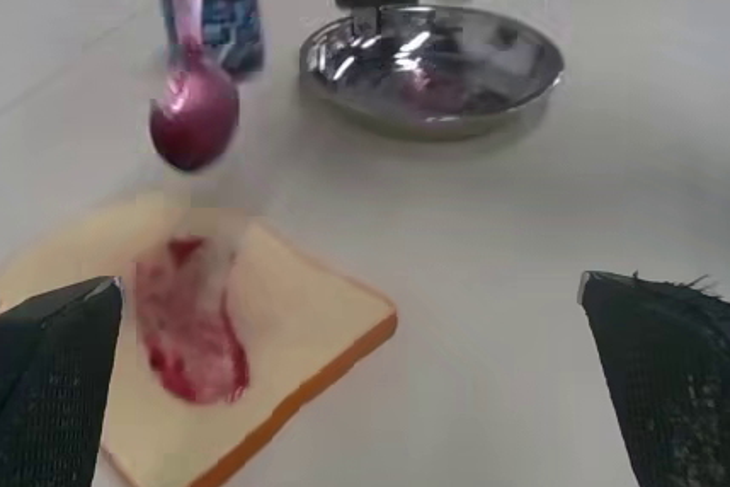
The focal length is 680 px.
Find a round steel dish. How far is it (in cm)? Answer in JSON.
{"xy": [434, 65], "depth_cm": 38.4}
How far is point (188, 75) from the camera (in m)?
0.214
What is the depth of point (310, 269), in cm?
25.4
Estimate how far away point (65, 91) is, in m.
0.406
